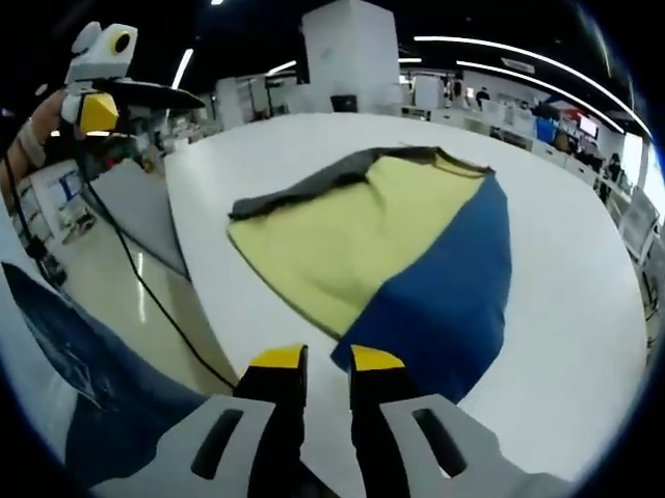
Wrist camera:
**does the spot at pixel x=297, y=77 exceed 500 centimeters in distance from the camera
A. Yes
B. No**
B.

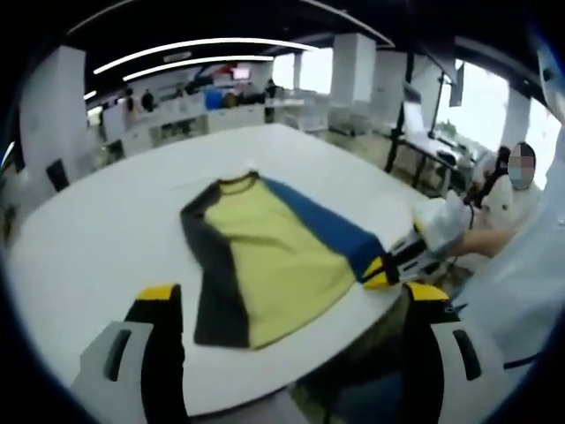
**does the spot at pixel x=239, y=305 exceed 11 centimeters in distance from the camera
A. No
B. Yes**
B.

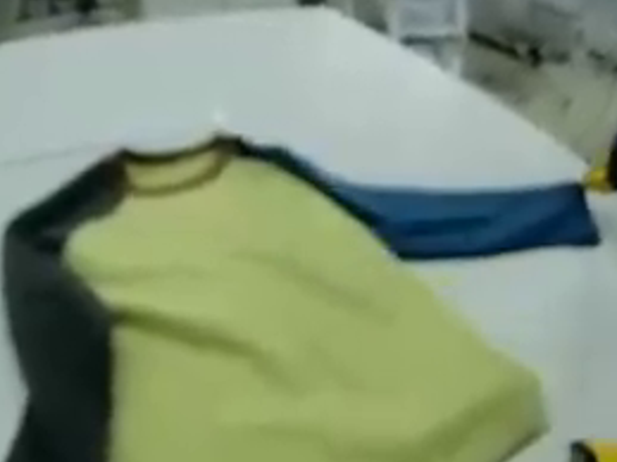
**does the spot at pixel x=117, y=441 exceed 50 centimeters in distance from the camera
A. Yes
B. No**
B.

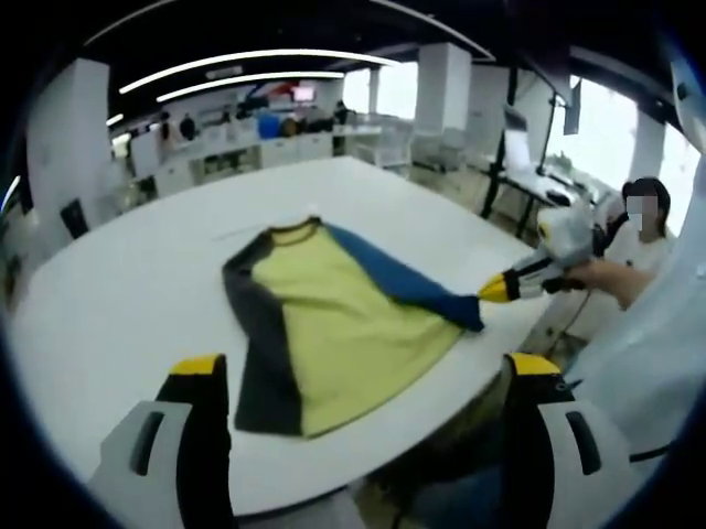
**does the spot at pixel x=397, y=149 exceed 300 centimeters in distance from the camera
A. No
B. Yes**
A.

